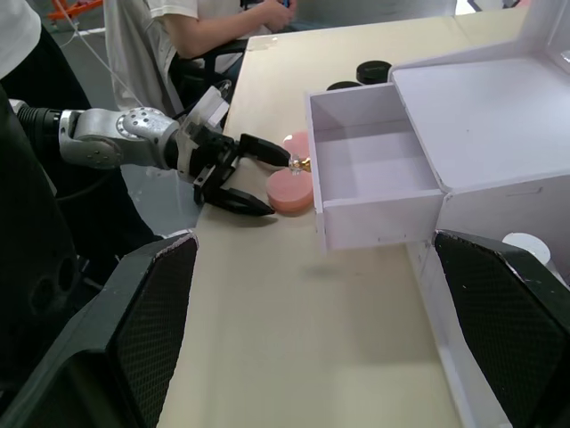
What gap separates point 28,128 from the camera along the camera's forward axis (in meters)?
0.37

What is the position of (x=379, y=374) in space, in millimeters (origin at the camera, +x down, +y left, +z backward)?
(121, -69, -258)

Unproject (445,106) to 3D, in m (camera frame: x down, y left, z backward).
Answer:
(-0.080, -0.122, -0.269)

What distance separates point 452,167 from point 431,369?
0.484 feet

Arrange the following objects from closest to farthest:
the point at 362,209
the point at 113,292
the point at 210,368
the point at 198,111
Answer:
the point at 113,292 → the point at 362,209 → the point at 210,368 → the point at 198,111

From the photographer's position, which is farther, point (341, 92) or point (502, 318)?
point (341, 92)

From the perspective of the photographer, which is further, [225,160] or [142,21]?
[142,21]

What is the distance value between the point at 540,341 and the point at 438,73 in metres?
0.29

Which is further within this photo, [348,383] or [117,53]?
[117,53]

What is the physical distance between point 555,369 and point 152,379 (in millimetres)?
74

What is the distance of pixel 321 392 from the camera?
0.25 meters

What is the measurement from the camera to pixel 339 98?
1.034 ft

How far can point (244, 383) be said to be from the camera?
0.27m

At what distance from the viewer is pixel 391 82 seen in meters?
0.31

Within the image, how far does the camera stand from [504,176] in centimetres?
21.1

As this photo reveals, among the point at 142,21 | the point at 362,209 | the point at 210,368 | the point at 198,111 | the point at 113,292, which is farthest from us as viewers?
the point at 142,21

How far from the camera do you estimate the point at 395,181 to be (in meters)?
0.28

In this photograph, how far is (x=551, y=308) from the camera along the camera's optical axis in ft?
0.20

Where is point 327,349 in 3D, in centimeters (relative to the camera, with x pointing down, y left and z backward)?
(10.9, -3.2, -27.4)

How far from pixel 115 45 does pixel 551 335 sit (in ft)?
3.87

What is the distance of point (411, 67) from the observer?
31.2 cm

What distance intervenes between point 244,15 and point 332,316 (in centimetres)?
93.8

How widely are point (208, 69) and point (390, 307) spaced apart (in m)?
0.94
